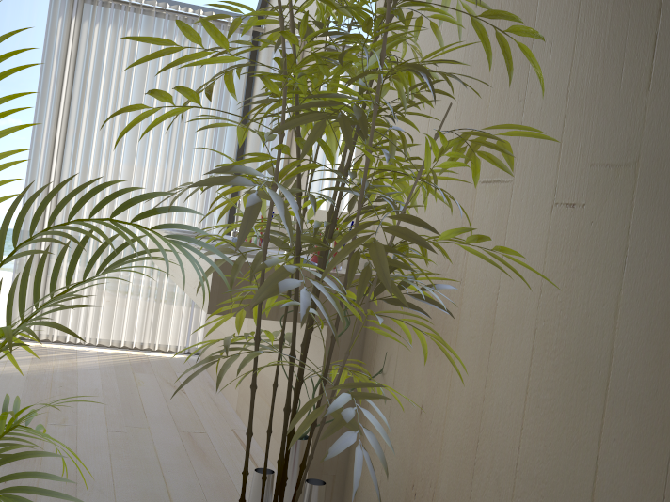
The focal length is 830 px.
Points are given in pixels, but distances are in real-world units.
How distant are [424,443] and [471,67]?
1013 millimetres

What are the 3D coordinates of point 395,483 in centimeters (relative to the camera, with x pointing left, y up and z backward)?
(-17, -66, -239)

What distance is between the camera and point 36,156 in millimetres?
4742

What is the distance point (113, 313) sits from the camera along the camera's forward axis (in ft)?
16.1

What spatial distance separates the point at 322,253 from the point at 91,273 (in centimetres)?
357

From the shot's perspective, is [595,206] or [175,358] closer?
[595,206]

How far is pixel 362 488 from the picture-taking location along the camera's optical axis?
8.61 ft

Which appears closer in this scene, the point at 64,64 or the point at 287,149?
the point at 287,149

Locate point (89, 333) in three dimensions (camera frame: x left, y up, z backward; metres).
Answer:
(1.46, -0.49, -4.93)

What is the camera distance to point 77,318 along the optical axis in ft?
16.0

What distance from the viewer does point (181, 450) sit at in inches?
125

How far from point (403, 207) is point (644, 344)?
477 mm

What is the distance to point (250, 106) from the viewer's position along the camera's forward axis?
205 inches

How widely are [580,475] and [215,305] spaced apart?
52.8 inches

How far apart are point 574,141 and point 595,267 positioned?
28cm

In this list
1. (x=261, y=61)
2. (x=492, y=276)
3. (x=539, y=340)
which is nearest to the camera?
(x=539, y=340)

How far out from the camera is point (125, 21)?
4.84 m

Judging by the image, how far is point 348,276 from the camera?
1.43 meters

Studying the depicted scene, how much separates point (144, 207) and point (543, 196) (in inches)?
140

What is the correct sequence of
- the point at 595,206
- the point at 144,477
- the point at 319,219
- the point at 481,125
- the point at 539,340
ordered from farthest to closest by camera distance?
the point at 319,219 → the point at 144,477 → the point at 481,125 → the point at 539,340 → the point at 595,206

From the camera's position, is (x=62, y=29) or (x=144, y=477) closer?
(x=144, y=477)

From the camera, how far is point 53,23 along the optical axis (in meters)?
4.73

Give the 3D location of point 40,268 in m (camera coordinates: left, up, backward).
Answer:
(0.52, -0.03, -1.45)
